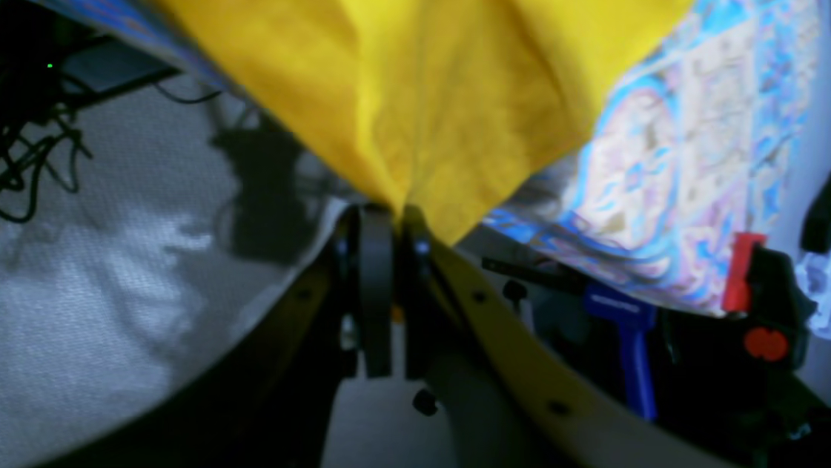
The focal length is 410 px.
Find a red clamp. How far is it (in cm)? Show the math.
Location: (740, 272)
Edge pixels: (736, 311), (751, 233)
Size in pixels = √((751 - 736)² + (311 - 233)²) = 79 px
Physical size ≈ 5.5 cm
Depth = focal length × physical size / size in pixels = 410 × 5.5 / 79 = 28.5 cm
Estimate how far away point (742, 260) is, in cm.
27.6
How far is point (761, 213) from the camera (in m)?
0.294
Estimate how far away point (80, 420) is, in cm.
70.6
